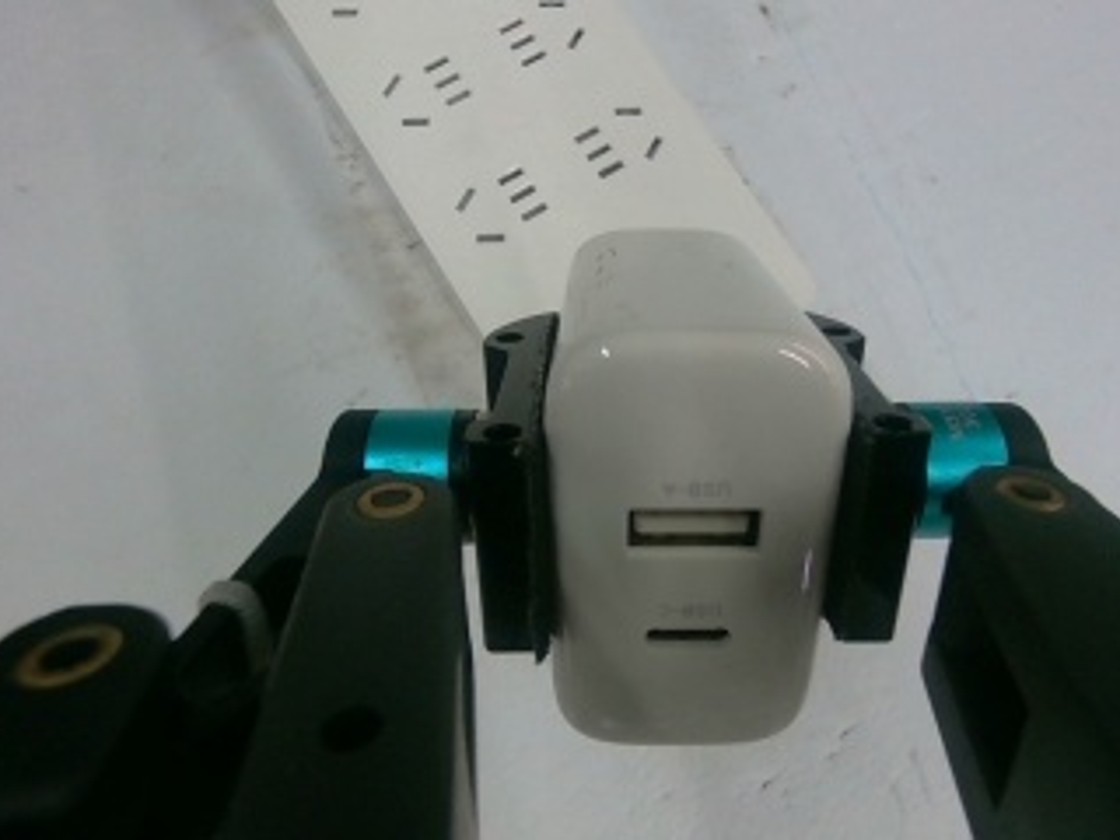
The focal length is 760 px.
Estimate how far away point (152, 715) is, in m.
0.053
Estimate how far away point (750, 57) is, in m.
0.259
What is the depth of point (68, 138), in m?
0.241
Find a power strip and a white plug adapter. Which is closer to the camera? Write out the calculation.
Power strip: at (537, 138), depth ≈ 21.6 cm
White plug adapter: at (701, 393), depth ≈ 7.7 cm
Compare the depths: 7.7 < 21.6
Answer: white plug adapter
